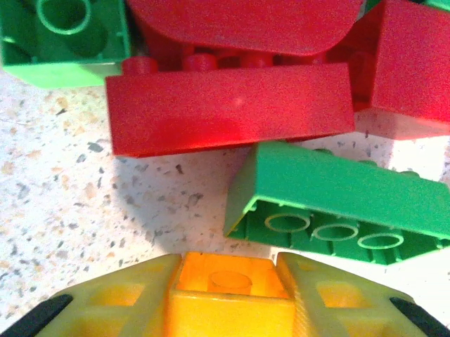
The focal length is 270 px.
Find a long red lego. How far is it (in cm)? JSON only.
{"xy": [228, 109], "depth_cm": 6.8}
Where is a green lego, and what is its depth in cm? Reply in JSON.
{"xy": [337, 200], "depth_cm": 7.1}
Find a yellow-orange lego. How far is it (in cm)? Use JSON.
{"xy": [228, 295], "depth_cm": 6.9}
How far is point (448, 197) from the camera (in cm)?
8.1
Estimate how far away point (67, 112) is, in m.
0.091
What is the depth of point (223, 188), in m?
0.100
